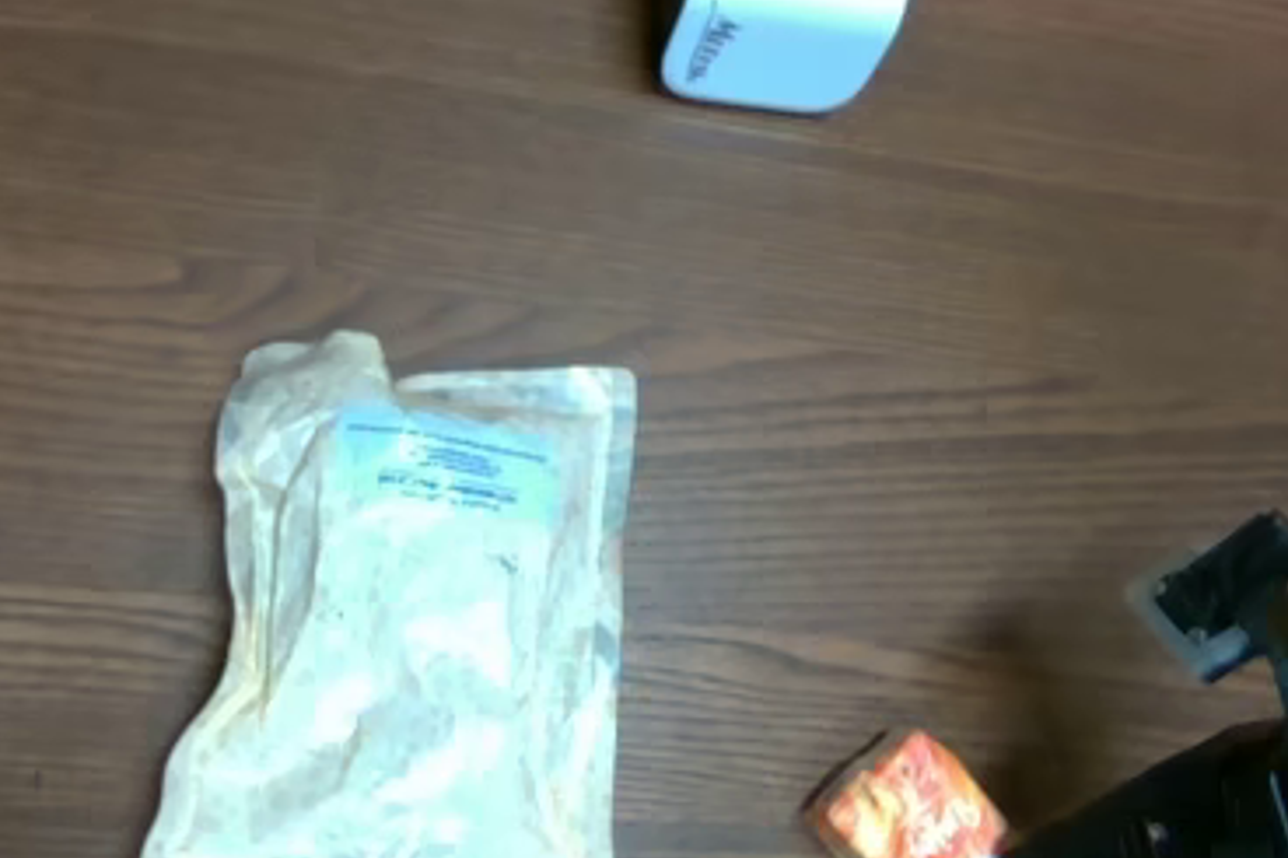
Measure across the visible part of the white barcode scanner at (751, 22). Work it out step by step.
Real size ≈ 9.1 cm
Opposite edges: (666, 22), (901, 22)
Size in the image = 901 − 666 = 235 px
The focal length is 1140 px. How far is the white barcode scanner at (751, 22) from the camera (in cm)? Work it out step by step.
Depth = focal length × real size / size in the image = 1140 × 9.1 / 235 = 44.1 cm
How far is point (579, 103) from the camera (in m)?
0.461
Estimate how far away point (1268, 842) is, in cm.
31.5
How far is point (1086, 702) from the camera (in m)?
0.461
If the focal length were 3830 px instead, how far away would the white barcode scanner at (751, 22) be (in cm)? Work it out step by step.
Depth = focal length × real size / size in the image = 3830 × 9.1 / 235 = 148.3 cm
